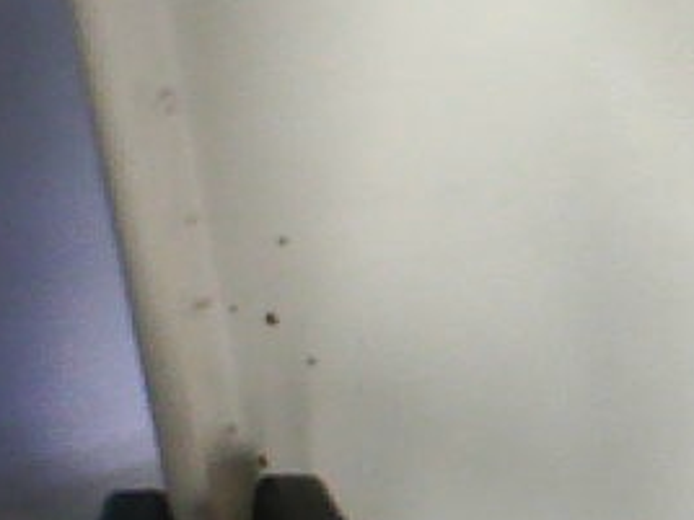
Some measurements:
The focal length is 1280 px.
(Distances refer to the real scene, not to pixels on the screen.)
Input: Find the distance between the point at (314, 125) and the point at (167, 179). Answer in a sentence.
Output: The point at (167, 179) lies at a distance from the point at (314, 125) of about 0.017 m.
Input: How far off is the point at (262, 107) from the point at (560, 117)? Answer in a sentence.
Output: The vector from the point at (560, 117) to the point at (262, 107) has a length of 0.034 m.
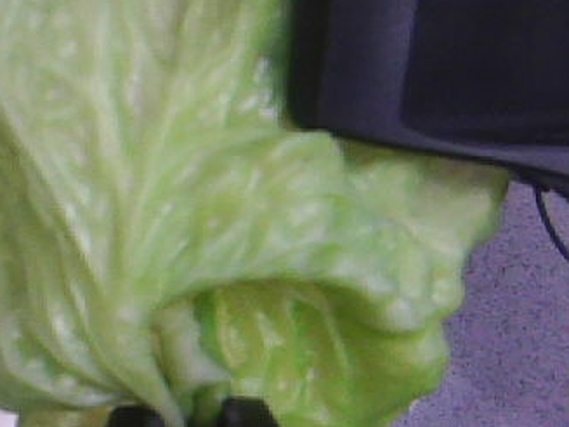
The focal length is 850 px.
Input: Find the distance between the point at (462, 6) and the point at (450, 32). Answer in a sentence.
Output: The point at (450, 32) lies at a distance from the point at (462, 6) of about 0.003 m.
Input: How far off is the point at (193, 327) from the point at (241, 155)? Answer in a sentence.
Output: The vector from the point at (241, 155) to the point at (193, 327) has a length of 0.023 m.
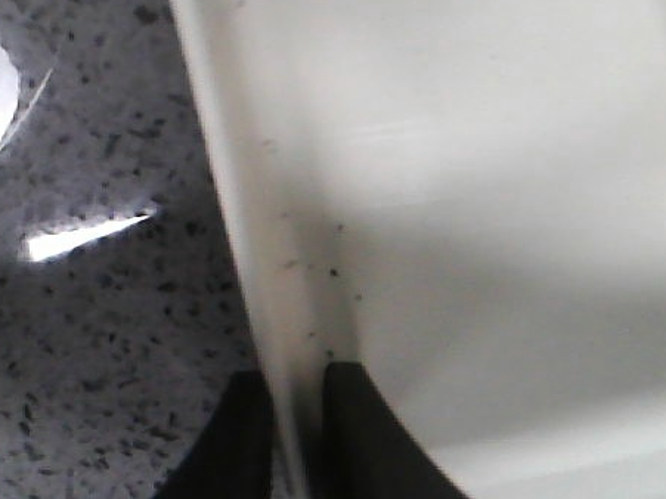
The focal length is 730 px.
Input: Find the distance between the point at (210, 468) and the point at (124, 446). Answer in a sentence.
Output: The point at (124, 446) lies at a distance from the point at (210, 468) of about 0.043 m.
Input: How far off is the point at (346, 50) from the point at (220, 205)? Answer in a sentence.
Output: The vector from the point at (220, 205) to the point at (346, 50) has a length of 0.030 m.
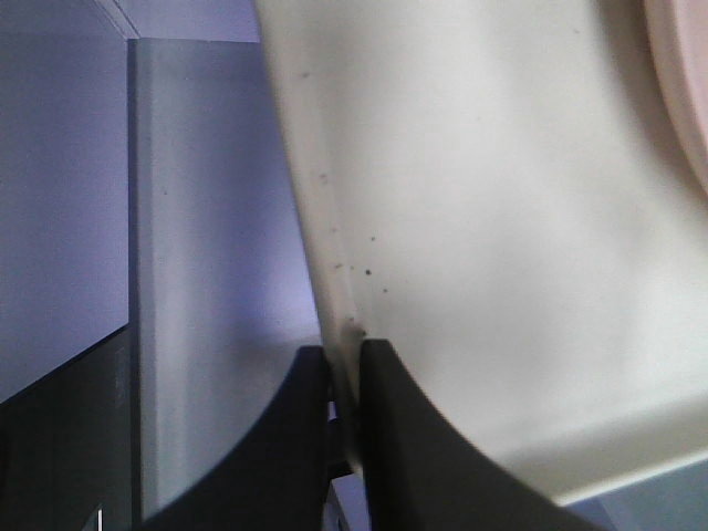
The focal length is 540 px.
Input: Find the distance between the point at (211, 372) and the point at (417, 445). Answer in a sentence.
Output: The point at (417, 445) lies at a distance from the point at (211, 372) of about 0.969 m.
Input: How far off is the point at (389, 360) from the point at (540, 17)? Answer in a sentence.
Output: The vector from the point at (540, 17) to the point at (389, 360) has a length of 0.100 m.
